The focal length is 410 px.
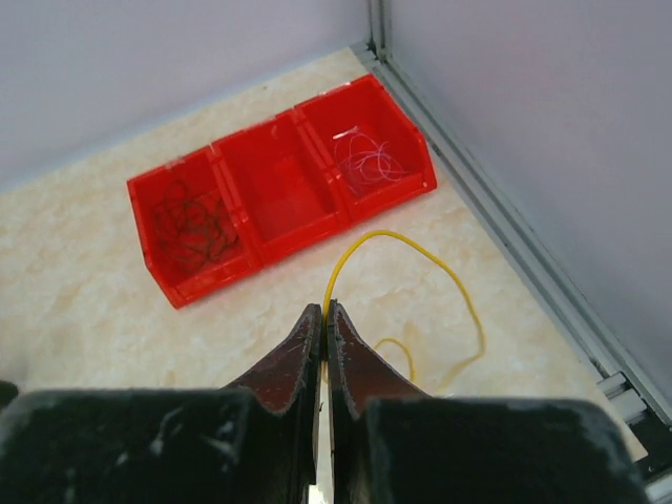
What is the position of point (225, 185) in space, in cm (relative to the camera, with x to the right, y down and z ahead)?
(-13.7, -8.7, 50.9)

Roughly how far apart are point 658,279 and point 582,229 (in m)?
0.092

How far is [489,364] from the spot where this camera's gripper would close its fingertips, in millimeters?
356

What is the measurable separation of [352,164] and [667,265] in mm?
378

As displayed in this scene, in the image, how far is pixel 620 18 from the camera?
1.029ft

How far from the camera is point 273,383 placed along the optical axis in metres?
0.079

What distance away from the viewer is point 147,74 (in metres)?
0.634

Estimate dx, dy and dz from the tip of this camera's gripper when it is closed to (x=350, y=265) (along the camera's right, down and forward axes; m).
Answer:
(0.022, -0.008, 0.374)

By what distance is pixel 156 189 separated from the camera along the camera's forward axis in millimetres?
548

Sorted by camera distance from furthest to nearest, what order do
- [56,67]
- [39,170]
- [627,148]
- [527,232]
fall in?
[39,170], [56,67], [527,232], [627,148]

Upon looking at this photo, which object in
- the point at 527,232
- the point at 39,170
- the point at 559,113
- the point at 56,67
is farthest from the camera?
the point at 39,170

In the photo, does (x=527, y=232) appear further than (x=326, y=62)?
No

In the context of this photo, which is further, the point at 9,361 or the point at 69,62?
the point at 69,62

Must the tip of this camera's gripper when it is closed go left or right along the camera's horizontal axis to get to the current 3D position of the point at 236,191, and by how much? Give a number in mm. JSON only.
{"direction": "left", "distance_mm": 117}

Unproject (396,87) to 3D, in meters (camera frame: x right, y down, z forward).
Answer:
(0.101, -0.280, 0.683)

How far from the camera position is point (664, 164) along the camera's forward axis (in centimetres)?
33.0

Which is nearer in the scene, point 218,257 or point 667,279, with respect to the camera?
point 667,279

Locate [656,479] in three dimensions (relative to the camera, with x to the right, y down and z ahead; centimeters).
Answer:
(30.0, 20.9, 38.1)

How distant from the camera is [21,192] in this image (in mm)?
666

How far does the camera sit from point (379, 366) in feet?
0.295

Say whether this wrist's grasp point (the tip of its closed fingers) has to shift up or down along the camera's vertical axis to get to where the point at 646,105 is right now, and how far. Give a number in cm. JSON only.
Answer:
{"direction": "up", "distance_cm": 13.9}

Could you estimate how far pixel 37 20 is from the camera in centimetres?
52.6

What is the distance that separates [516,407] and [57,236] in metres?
0.725

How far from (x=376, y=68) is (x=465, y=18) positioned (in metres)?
0.237

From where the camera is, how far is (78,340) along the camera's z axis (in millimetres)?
529

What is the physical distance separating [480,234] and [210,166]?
36.9cm

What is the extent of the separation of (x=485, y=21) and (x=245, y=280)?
42.0cm
